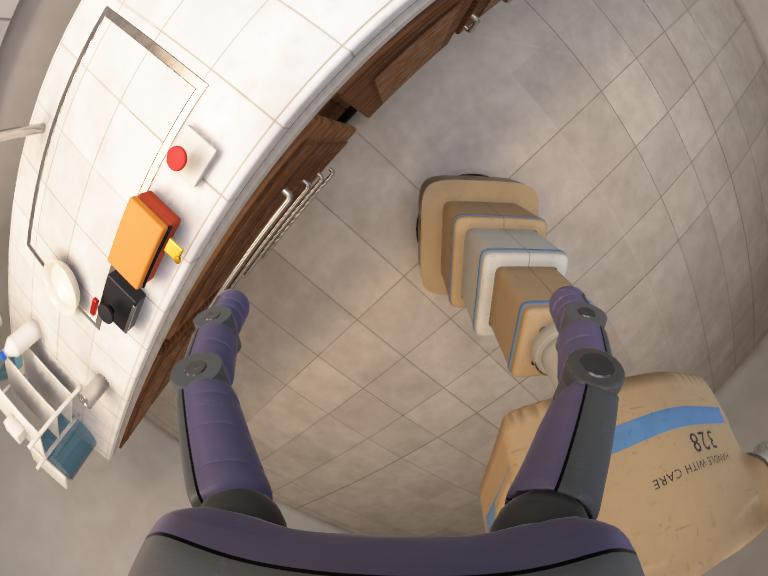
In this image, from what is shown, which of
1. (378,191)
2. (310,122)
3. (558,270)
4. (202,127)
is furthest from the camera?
(378,191)

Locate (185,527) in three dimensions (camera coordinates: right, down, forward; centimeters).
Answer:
(-2.9, 3.5, 3.3)

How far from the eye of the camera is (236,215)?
660mm

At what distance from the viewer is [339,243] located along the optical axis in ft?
5.127

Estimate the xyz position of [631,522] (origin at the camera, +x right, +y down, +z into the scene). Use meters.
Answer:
(0.262, 0.248, 0.214)

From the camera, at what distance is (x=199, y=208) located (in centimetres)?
58.5

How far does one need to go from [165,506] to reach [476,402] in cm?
263.8

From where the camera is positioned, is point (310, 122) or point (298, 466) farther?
point (298, 466)

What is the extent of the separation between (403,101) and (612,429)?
1472mm

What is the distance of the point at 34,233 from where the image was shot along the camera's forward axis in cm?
60.7

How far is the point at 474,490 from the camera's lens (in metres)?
2.493

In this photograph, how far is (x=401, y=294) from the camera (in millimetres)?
1669

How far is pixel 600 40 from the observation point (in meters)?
1.037

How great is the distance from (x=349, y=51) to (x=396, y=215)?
3.423 feet

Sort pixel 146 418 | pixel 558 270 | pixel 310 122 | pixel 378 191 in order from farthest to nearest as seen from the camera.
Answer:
pixel 146 418, pixel 378 191, pixel 558 270, pixel 310 122

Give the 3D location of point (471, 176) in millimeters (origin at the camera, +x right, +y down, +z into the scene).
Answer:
(383, -488, 1352)

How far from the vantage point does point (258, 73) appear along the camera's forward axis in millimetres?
473

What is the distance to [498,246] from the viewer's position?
2.795ft

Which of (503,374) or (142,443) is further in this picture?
(142,443)

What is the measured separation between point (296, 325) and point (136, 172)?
131.2 cm

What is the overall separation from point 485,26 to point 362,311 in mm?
1535

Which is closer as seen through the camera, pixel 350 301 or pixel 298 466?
pixel 350 301

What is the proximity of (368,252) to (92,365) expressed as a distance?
1298 millimetres
